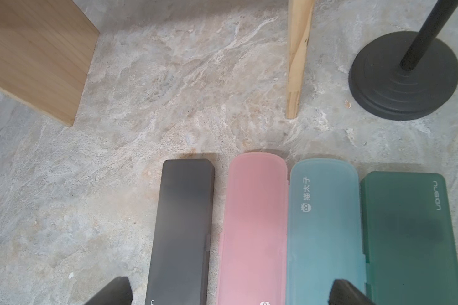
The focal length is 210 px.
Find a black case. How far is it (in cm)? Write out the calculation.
Pixel: (179, 271)
Edge pixels: (152, 246), (209, 253)
Apparent size = √((209 - 152)² + (253 - 246)²) = 57 px
True size ≈ 7.3 cm
Depth = focal length × true size / apparent size = 210 × 7.3 / 57 = 26.9 cm
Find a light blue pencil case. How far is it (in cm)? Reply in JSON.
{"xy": [325, 255], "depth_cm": 22.5}
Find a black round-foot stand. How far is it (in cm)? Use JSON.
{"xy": [398, 94], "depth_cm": 24.9}
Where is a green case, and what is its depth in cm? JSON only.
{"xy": [412, 271], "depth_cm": 20.1}
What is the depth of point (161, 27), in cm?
40.0
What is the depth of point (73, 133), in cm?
38.2
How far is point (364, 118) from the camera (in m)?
0.268
